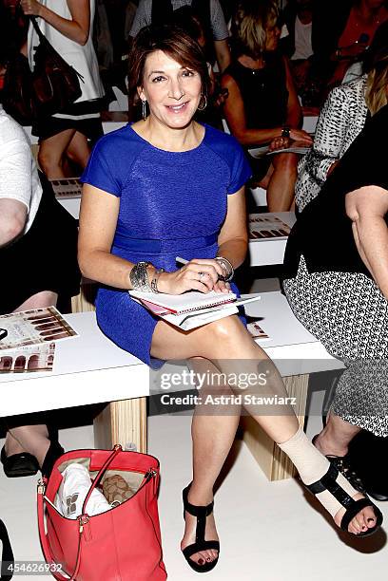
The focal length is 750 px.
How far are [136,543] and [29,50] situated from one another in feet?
8.01

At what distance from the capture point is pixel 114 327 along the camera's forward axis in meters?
2.16

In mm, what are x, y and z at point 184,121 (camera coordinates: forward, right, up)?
(2078, -25, 468)

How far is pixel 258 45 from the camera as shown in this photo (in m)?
3.54

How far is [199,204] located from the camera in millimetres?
2170

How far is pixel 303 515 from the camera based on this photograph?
2303mm

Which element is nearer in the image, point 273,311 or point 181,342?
point 181,342

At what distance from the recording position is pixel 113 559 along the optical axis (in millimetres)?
1839

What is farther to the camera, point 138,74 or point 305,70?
point 305,70

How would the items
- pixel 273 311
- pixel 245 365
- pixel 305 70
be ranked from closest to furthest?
pixel 245 365 < pixel 273 311 < pixel 305 70

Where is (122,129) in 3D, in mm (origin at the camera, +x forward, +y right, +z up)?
(2141, -205, 461)

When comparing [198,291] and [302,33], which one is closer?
[198,291]

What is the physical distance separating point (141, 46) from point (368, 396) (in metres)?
1.20

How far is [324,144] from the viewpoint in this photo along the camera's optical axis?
2.76 m

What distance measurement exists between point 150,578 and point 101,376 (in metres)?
0.55

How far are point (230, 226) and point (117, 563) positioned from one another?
3.36ft

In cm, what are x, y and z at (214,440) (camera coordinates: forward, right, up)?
(204, 6, -41)

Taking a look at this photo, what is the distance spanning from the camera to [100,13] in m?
5.77

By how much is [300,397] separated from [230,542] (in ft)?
1.63

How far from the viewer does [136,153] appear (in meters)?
2.10

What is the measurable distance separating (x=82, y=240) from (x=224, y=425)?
0.65 meters

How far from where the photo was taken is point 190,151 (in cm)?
216

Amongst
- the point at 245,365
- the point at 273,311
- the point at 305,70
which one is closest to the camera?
the point at 245,365
